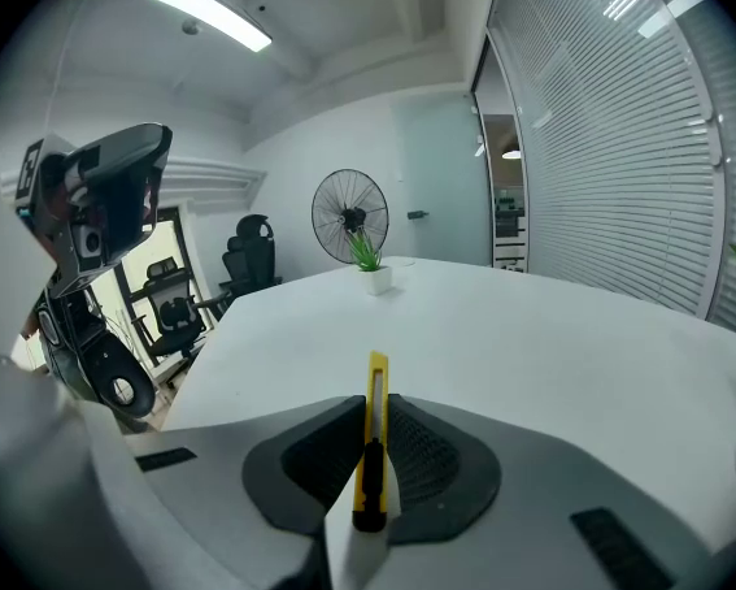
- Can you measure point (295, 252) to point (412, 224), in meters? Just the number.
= 1.67
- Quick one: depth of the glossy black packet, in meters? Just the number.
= Not in the image.
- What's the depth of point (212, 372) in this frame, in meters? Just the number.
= 0.21
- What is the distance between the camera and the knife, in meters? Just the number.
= 0.10
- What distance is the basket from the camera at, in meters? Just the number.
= Not found.
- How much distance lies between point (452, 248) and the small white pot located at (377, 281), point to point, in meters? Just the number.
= 1.99
